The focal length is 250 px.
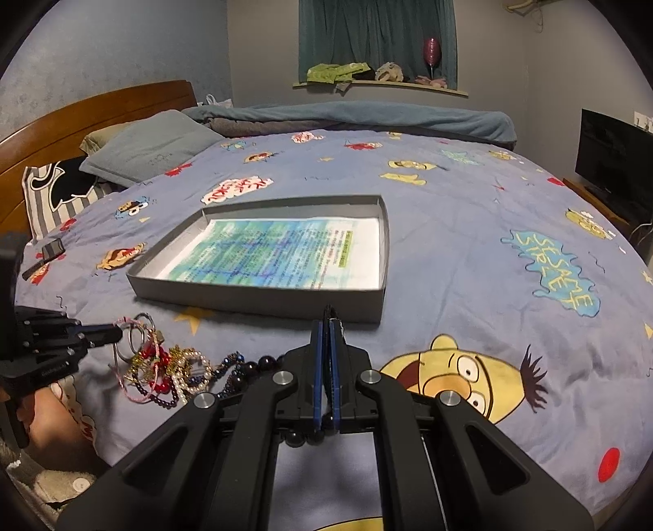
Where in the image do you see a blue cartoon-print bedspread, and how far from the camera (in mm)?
(469,245), 276 mm

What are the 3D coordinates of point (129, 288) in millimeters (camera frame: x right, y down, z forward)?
(-262, 28, 266)

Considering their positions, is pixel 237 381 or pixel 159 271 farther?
pixel 159 271

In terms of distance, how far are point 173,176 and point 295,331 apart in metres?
0.742

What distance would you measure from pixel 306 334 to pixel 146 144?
1.092 m

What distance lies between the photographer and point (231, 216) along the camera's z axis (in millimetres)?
379

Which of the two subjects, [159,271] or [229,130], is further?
[229,130]

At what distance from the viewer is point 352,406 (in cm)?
6.7

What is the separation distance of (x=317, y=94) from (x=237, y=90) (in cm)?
82.8

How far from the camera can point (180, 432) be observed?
0.167 feet

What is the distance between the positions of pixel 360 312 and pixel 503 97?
2.629 meters

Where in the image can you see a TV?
[616,159]

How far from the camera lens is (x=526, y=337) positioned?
16.3cm

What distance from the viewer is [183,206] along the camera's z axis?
0.477 metres

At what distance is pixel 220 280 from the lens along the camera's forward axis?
0.266m

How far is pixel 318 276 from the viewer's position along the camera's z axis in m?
0.253

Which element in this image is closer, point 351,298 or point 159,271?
point 351,298

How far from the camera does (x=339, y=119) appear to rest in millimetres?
1071

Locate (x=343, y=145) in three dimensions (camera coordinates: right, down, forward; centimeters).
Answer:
(7.1, -42.8, 80.3)
